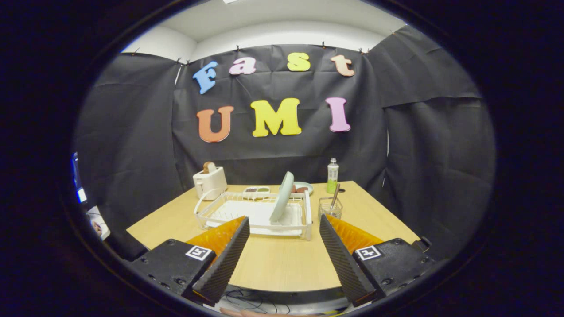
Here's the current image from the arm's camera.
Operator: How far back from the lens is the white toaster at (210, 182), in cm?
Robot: I'd say 68.3 cm.
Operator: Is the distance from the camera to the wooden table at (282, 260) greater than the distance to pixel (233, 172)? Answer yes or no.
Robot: No.
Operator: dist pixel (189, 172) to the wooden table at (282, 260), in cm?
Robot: 109.5 cm or so.
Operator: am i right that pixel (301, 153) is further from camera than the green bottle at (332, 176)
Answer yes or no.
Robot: Yes.
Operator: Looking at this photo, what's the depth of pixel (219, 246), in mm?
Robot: I'd estimate 79 mm.
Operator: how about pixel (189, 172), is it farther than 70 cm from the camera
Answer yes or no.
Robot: Yes.
